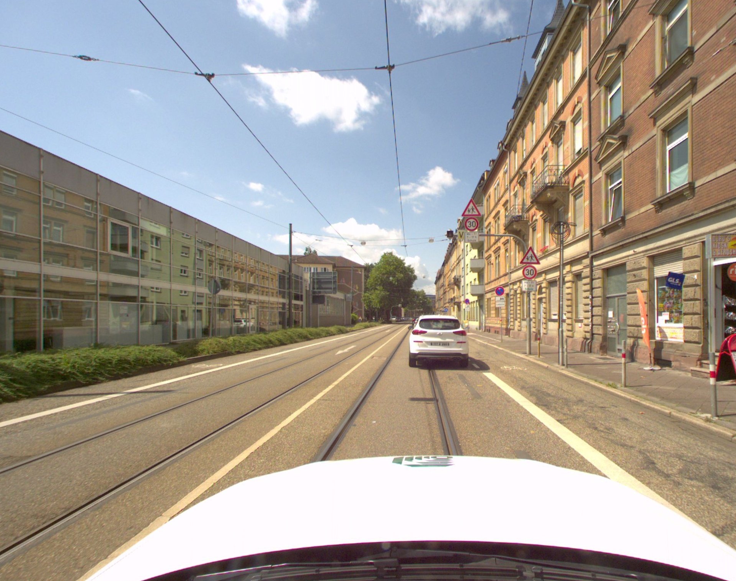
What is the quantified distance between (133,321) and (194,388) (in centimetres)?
1224

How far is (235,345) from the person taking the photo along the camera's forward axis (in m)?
16.9

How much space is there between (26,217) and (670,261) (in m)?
20.4

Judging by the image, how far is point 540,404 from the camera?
627 centimetres

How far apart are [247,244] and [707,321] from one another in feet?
91.9

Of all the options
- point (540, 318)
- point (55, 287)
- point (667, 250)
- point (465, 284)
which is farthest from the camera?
point (465, 284)

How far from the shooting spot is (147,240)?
68.7 feet

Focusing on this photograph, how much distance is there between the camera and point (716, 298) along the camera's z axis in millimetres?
8212

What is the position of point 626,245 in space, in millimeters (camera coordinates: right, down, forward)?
(8769, -1514, 11591)

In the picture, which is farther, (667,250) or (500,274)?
(500,274)

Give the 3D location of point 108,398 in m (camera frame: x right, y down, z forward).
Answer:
(-4.88, 2.08, 7.74)

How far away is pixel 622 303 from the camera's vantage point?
12.1m

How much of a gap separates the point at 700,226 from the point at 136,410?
1273 centimetres

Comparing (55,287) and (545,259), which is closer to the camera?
(55,287)

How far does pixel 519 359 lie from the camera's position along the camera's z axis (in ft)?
44.1

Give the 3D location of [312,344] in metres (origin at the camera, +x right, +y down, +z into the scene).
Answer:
(-3.07, 3.19, 22.28)

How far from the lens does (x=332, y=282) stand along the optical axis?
44.8 metres

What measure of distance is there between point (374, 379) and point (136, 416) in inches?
192

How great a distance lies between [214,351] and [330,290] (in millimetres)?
29947

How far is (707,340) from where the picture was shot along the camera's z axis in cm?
809

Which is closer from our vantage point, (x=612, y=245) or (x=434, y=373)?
(x=434, y=373)

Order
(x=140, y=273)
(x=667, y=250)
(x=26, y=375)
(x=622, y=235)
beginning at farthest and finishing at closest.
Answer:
(x=140, y=273)
(x=622, y=235)
(x=667, y=250)
(x=26, y=375)

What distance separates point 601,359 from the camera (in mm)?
11788
